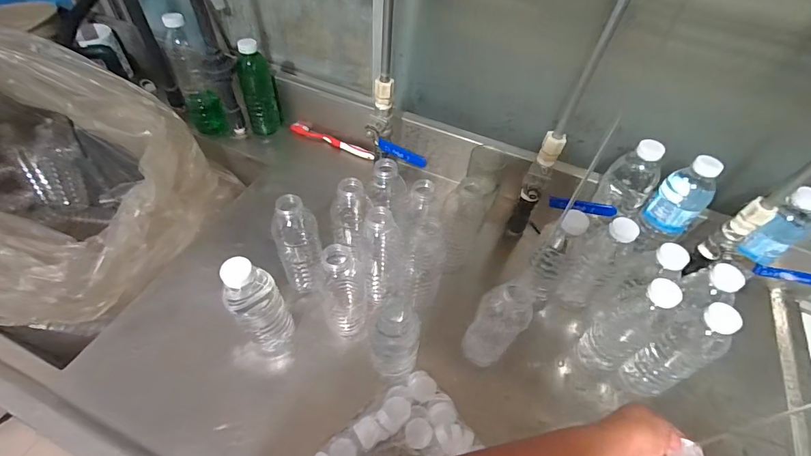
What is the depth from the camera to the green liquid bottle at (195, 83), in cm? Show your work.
Edges: (171, 12), (213, 135)
Physical size across the line of sight ≈ 24.0 cm
Size in the image = √((213 − 171)² + (135 − 12)²) = 130 px
Focal length ≈ 400 px
Depth = focal length × physical size / size in the image = 400 × 24.0 / 130 = 73.8 cm
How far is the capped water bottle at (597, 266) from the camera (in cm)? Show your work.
Edges: (629, 218), (563, 304)
Physical size across the line of sight ≈ 14.5 cm
Size in the image = √((629 − 563)² + (304 − 218)²) = 108 px
Depth = focal length × physical size / size in the image = 400 × 14.5 / 108 = 53.7 cm
